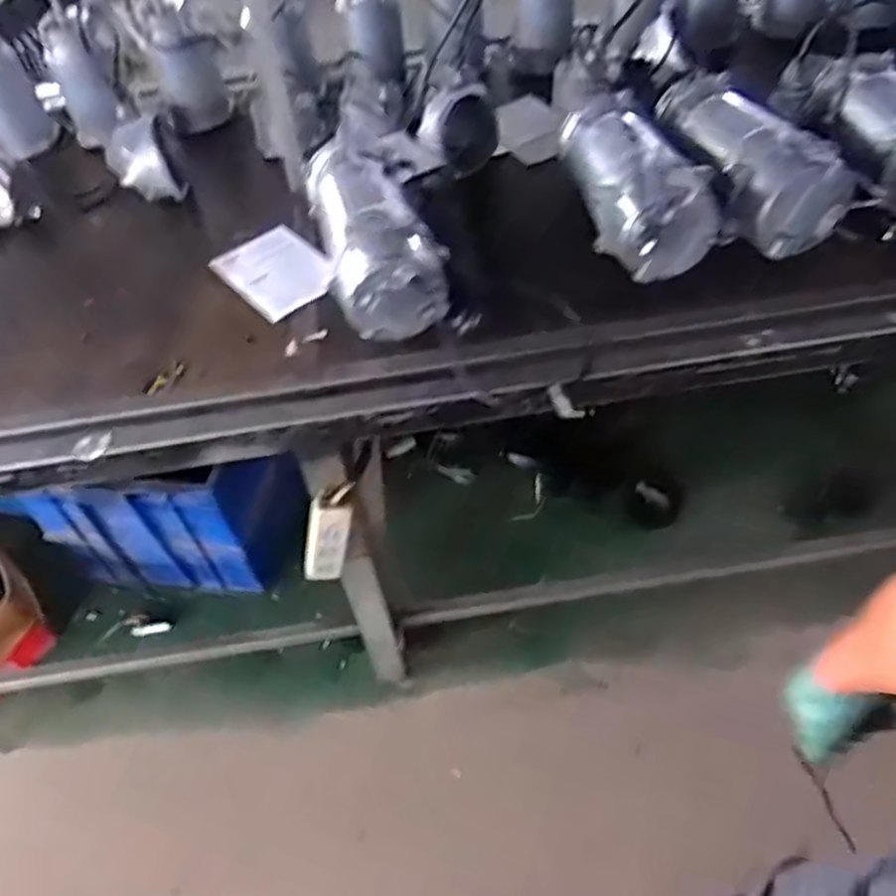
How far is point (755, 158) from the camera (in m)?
1.044
